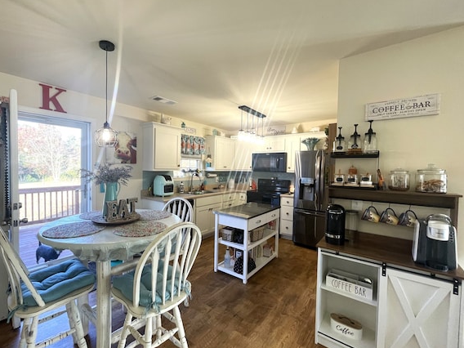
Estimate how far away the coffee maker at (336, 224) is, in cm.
169.5
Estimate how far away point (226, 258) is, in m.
2.840
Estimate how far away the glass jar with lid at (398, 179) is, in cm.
168.7
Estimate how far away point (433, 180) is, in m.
1.554
